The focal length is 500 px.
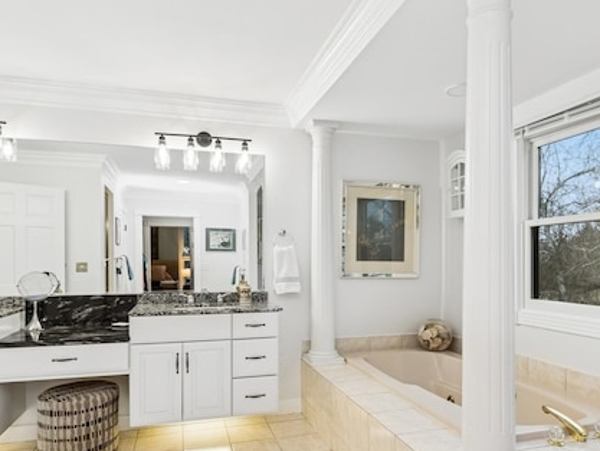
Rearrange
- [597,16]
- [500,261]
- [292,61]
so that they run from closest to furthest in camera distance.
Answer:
[500,261]
[597,16]
[292,61]

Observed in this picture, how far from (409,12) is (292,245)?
2090 millimetres

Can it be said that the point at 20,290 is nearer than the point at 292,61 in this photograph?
No

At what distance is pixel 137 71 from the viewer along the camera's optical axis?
10.5ft

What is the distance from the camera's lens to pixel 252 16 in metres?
2.44

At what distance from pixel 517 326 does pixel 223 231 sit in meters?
2.21

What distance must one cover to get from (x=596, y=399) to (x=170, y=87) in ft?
10.5

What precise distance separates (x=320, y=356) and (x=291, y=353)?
11.1 inches

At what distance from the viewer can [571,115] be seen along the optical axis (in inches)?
103

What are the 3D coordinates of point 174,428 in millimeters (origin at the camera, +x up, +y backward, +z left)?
(-1421, -3547, 863)

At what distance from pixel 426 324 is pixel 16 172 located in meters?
3.13

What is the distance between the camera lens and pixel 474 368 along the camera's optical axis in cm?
161

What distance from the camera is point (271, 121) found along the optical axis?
12.6 feet

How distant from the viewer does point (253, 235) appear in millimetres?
3874

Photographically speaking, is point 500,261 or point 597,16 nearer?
point 500,261

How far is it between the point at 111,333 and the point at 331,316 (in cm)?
146

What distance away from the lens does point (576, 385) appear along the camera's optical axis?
2.54 metres

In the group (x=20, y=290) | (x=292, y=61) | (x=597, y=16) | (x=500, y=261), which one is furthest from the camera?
(x=20, y=290)

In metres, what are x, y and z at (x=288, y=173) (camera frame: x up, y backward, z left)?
(0.39, -3.88, 0.08)

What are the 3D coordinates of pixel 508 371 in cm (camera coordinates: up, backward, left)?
(-48, -157, -69)

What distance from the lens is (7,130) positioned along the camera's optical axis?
3.55m

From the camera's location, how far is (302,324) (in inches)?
150

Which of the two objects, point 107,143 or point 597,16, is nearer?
point 597,16
